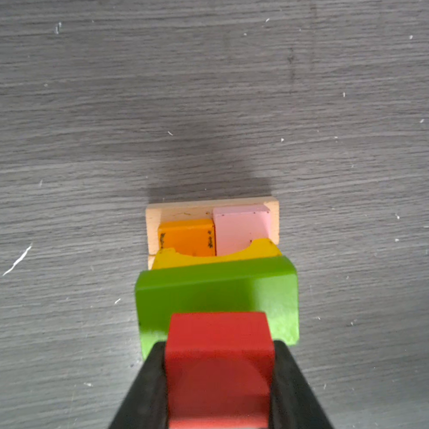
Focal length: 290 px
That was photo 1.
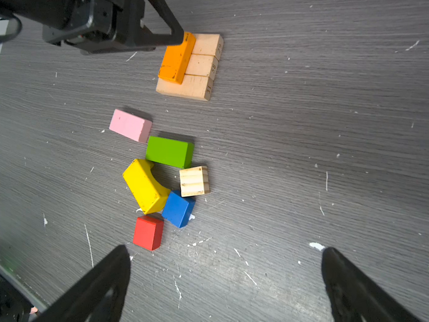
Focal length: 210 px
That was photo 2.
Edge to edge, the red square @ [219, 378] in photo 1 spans 30 millimeters.
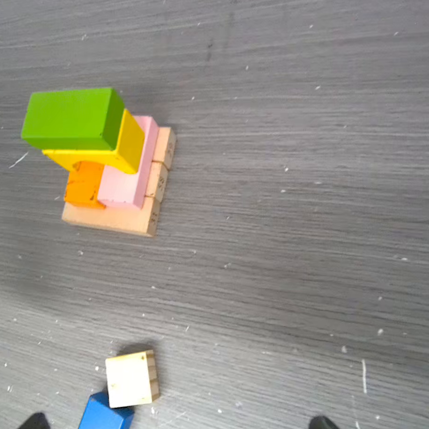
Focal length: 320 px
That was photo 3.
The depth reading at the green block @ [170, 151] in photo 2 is 250 millimeters.
